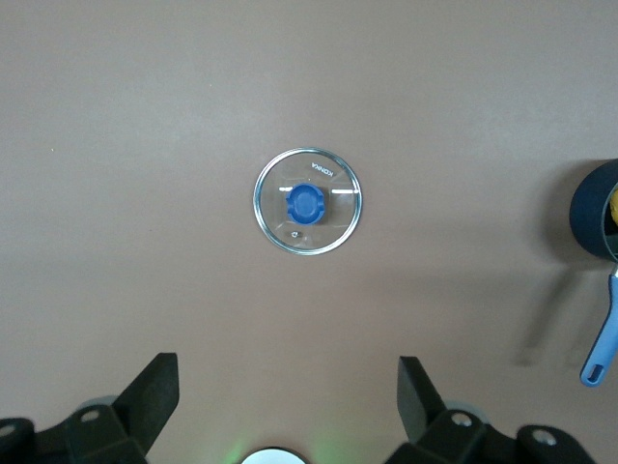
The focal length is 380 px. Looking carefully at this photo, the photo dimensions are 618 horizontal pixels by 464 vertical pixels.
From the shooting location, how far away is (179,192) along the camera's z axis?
61.5 cm

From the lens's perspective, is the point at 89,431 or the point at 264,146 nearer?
the point at 89,431

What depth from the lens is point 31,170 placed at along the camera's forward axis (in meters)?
0.621

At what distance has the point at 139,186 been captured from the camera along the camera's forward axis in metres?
0.617

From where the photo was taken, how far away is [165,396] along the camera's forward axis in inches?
5.46

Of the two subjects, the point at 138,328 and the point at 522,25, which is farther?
the point at 138,328

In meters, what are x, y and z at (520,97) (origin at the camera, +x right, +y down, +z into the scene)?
(0.315, -0.210, 0.560)

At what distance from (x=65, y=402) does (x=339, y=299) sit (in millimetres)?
557

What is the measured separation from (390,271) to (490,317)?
186 millimetres

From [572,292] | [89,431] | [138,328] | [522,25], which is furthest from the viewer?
[138,328]

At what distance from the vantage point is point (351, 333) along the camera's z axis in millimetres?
644

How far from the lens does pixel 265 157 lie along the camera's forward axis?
0.597m

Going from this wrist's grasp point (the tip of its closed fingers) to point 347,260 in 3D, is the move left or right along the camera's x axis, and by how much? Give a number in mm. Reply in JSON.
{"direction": "right", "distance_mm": 68}

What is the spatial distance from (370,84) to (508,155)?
0.240 m

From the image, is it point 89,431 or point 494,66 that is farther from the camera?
point 494,66

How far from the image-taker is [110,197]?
0.623 m

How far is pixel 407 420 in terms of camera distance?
132 mm

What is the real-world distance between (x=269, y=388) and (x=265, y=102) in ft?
1.604

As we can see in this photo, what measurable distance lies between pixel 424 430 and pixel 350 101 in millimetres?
533

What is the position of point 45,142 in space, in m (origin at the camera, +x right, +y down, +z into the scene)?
(-0.439, -0.154, 0.611)

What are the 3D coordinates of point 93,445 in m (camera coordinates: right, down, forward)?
(-0.053, 0.051, 0.090)

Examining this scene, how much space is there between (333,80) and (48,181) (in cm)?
50.0

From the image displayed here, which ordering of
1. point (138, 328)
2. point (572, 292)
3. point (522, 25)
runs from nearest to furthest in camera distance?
1. point (522, 25)
2. point (572, 292)
3. point (138, 328)

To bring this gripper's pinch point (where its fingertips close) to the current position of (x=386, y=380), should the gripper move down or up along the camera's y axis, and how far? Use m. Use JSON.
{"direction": "down", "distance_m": 0.191}

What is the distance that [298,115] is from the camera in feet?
1.912

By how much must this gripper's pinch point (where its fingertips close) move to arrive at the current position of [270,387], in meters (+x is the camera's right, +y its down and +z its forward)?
(-0.064, 0.209, 0.507)

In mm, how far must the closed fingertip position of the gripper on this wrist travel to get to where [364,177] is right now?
467
